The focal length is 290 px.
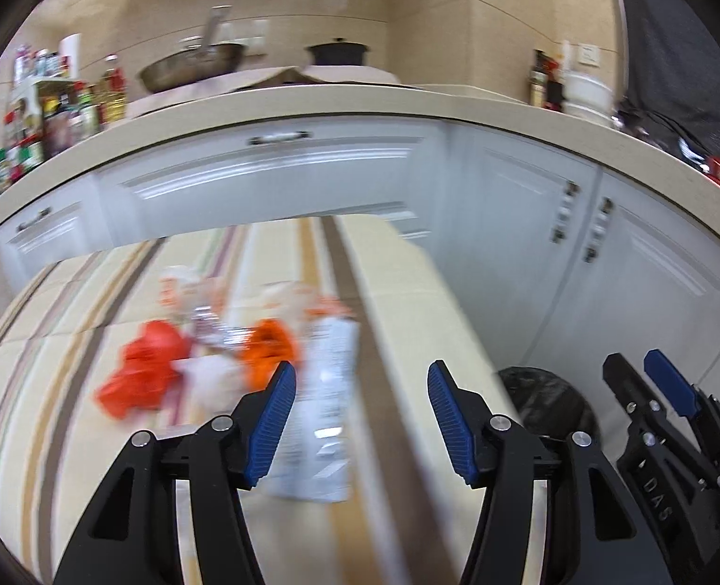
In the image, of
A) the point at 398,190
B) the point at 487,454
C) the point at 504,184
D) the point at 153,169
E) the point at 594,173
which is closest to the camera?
the point at 487,454

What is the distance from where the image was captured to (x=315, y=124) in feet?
1.652

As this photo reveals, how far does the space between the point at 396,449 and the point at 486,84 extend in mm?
921

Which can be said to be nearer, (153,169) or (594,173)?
(594,173)

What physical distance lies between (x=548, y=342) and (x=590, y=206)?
297 millimetres

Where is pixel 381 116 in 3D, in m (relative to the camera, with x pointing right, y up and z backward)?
(0.046, 0.378, -0.543)

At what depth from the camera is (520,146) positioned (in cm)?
45.8

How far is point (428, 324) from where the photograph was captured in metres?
0.251

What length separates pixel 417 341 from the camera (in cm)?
23.4

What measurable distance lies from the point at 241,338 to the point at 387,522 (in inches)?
6.62

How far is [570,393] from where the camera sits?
0.425 metres

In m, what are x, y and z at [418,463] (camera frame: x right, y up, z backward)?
(0.035, -0.103, -0.151)

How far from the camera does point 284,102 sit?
0.441 m

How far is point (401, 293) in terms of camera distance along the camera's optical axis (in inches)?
11.26

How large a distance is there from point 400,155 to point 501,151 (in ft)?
0.765

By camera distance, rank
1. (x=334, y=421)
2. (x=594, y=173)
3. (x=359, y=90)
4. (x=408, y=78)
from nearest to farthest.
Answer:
(x=334, y=421), (x=594, y=173), (x=359, y=90), (x=408, y=78)

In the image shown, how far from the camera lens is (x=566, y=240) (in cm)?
42.5

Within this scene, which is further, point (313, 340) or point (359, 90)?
point (359, 90)

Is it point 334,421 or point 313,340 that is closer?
point 334,421

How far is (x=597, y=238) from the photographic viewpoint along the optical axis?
0.348m

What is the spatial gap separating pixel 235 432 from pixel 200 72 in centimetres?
78.4

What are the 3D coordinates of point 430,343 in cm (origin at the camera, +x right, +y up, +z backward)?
(5.8, -4.2, -23.1)

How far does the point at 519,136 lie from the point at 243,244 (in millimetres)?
538
